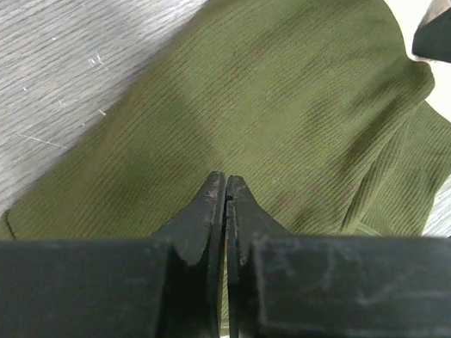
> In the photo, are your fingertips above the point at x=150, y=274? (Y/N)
Y
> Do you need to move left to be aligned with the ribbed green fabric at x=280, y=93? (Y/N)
N
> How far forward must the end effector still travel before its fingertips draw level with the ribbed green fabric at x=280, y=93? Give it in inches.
1.8
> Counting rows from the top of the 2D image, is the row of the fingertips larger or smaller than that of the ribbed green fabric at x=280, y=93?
larger
